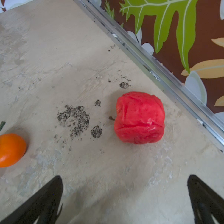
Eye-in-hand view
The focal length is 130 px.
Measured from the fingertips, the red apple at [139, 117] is 7.2 centimeters away.
